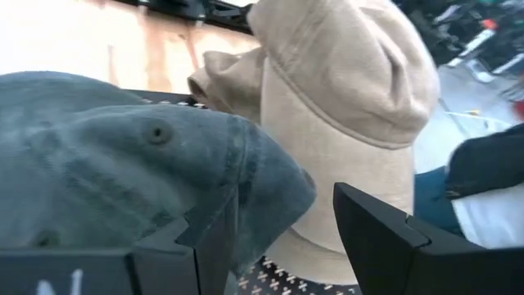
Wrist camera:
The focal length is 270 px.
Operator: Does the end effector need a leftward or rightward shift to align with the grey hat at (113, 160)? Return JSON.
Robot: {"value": "left"}
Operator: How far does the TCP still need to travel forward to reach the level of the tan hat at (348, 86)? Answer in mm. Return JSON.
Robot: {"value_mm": 64}
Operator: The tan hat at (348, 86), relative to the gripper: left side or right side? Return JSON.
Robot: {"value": "right"}
